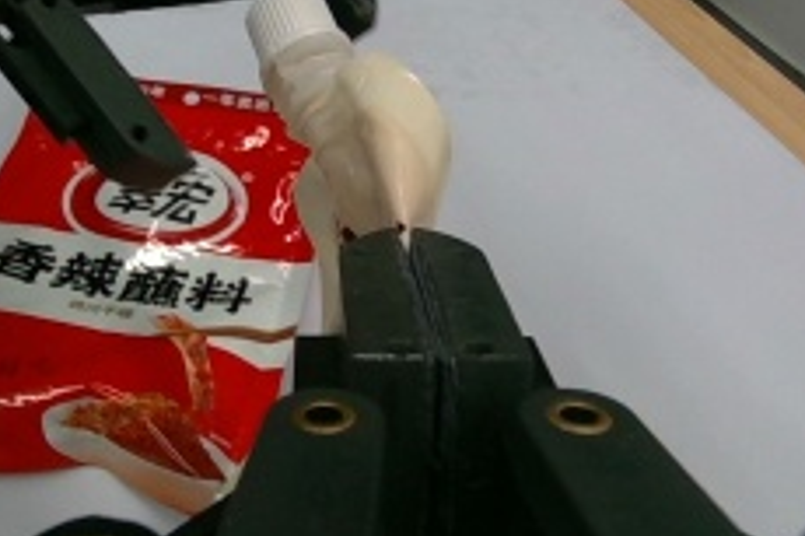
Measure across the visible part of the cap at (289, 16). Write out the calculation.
Physical span ~ 1.8 cm
Endpoints: (248, 32), (323, 4)
Span in the image = sqrt((323 - 248)**2 + (32 - 4)**2) = 80 px
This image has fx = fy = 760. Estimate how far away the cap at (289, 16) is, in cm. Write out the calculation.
Distance from the camera = focal length * physical span / span in the image = 760 * 1.8 / 80 = 17.1 cm
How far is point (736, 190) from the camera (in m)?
0.408
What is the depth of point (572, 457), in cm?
6.6
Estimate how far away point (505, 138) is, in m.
0.420
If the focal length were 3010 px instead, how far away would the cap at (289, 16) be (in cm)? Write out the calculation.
Distance from the camera = focal length * physical span / span in the image = 3010 * 1.8 / 80 = 67.7 cm
